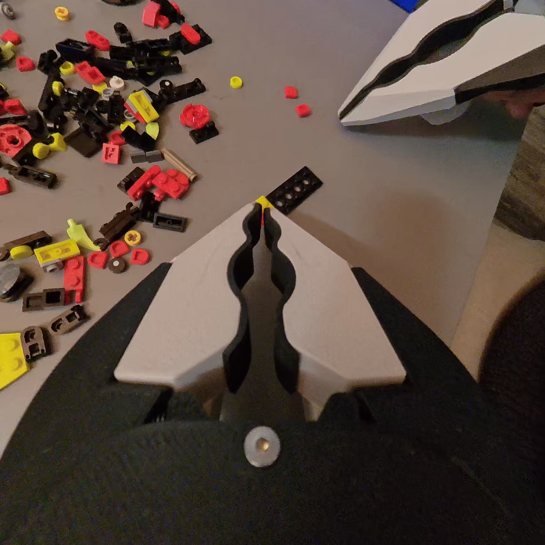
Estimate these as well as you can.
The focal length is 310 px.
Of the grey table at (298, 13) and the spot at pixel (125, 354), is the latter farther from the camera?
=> No.
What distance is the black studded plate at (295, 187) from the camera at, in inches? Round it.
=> 7 in.
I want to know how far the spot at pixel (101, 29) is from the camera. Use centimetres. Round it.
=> 18 cm.
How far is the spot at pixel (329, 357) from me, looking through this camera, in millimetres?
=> 72 mm.
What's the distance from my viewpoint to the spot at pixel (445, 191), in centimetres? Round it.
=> 21 cm.
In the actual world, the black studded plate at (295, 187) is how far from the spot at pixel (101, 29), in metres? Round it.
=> 0.16 m.
